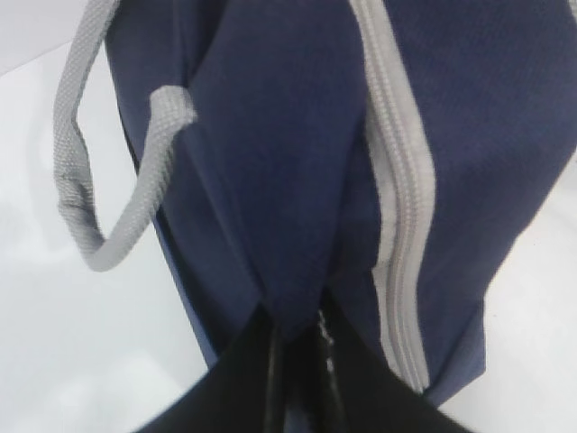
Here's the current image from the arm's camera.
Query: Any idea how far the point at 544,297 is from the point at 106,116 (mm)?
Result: 337
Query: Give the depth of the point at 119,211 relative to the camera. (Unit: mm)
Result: 314
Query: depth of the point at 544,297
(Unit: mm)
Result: 272
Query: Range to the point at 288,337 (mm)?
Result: 94
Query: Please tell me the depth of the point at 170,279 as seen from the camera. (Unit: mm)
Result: 289
